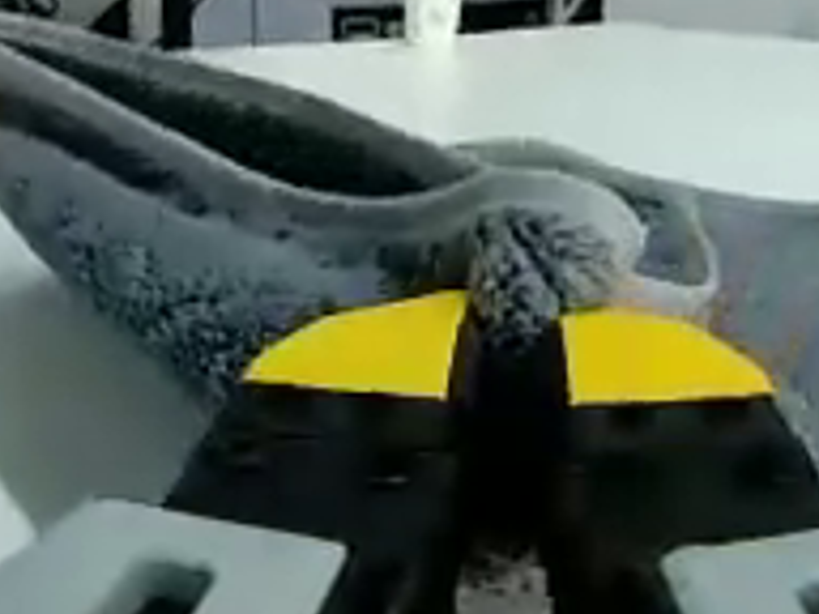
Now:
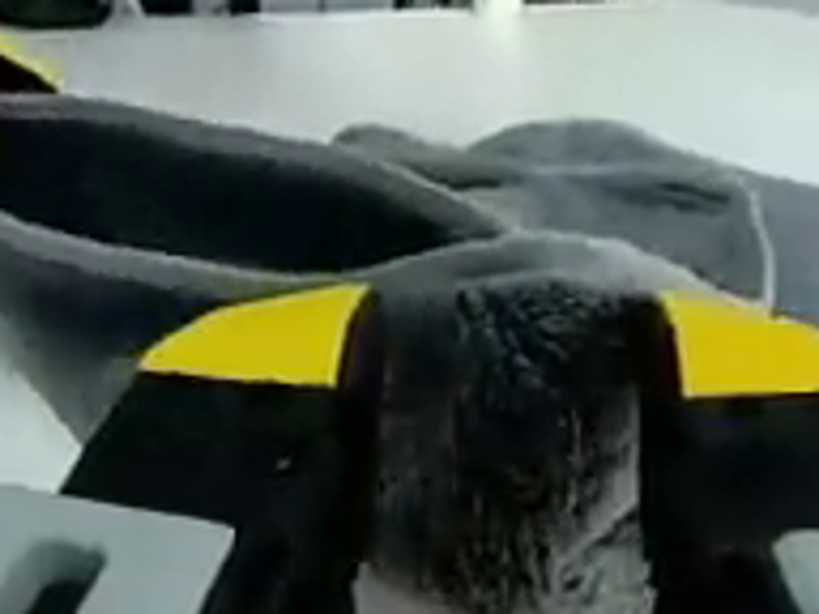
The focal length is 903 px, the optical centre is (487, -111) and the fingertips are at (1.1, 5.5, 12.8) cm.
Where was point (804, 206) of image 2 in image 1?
[745, 219]
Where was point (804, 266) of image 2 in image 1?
[744, 281]
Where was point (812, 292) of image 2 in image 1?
[751, 306]
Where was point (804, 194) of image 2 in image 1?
[745, 206]
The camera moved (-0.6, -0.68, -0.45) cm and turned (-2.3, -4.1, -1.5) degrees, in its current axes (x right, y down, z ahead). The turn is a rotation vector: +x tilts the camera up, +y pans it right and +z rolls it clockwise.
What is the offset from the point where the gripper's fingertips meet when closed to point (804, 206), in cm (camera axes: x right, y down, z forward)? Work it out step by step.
Match in image 1: (745, 219)
Lens distortion: too large to triangulate
Depth by eye: about 33.1 cm
Right of the camera: about 12.7 cm
Down from the camera: about 12.7 cm
From the fingertips = (right, down, depth) - fingertips = (12.7, 12.7, 33.1) - (1.1, 5.5, 12.8) = (11.6, 7.2, 20.3) cm
Would the fingertips close on that exact spot? no
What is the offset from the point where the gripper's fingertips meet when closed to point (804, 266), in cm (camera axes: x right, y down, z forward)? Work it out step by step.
Match in image 1: (744, 281)
Lens distortion: too large to triangulate
Depth by eye: about 27.4 cm
Right of the camera: about 10.7 cm
Down from the camera: about 12.8 cm
From the fingertips = (right, down, depth) - fingertips = (10.7, 12.8, 27.4) - (1.1, 5.5, 12.8) = (9.6, 7.3, 14.6) cm
Would the fingertips close on that exact spot? no
